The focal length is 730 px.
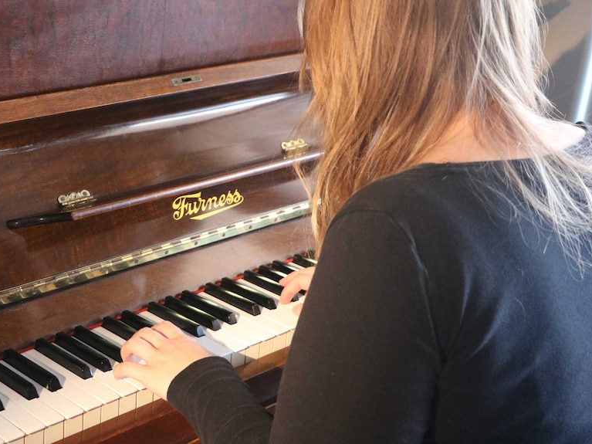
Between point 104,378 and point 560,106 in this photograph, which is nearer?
point 104,378

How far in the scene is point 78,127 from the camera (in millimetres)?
1412

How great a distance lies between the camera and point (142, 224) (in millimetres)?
1512

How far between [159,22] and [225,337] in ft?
2.13

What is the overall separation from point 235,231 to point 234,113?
27 cm

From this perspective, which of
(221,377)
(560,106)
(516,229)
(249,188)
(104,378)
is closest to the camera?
(516,229)

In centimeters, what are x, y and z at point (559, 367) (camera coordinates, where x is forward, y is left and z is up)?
(82, -30, -16)

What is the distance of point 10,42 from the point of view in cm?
127

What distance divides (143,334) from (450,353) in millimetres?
540

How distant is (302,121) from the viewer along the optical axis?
1090mm

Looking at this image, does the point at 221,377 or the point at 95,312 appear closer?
the point at 221,377

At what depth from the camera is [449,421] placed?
2.68 ft

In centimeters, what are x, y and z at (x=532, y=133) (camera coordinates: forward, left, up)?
(88, -28, 11)

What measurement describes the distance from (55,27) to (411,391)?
3.11ft

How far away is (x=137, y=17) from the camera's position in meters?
1.43

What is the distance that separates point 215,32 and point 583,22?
1.29 metres

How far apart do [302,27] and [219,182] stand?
2.00 ft

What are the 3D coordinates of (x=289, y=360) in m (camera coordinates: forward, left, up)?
(0.82, 0.01, -0.16)

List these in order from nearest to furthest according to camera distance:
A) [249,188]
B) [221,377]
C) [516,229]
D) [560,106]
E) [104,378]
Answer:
[516,229]
[221,377]
[104,378]
[249,188]
[560,106]

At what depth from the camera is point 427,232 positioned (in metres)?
0.73

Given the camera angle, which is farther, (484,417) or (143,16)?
(143,16)

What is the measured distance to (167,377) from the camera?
1.04 m

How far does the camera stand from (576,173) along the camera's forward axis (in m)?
0.90
